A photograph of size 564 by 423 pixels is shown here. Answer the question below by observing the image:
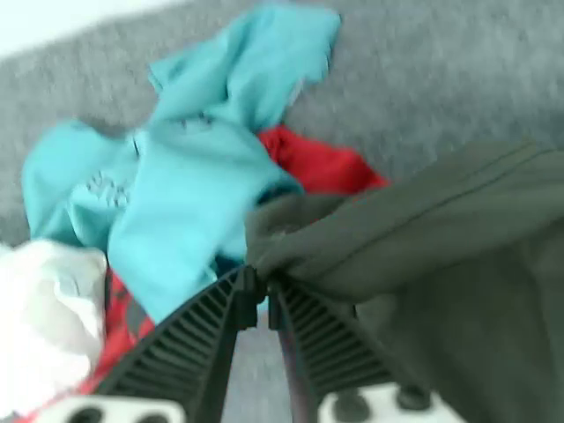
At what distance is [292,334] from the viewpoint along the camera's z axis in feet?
0.33

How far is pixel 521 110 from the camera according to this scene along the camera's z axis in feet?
0.89

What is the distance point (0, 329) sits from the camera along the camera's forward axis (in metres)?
0.24

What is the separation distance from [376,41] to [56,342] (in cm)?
29.1

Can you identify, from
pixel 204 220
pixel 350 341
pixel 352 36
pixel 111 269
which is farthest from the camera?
pixel 352 36

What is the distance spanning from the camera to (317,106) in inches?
11.35

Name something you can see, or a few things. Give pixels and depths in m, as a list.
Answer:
- teal shirt [175, 175]: 0.204 m
- red shirt [317, 166]: 0.257 m

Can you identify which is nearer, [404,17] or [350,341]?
[350,341]

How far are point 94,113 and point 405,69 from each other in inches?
9.29

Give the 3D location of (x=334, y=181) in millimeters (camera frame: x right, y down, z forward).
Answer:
(34, -20, 251)

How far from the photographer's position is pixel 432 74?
11.10 inches

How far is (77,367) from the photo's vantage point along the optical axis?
248mm

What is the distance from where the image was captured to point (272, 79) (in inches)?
10.80

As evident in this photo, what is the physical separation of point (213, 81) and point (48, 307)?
172mm

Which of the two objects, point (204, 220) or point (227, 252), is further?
point (227, 252)

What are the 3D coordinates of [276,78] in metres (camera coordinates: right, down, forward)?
(-0.003, -0.093, 0.275)

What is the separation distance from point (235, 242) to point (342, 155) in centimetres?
8.9

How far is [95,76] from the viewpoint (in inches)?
12.39
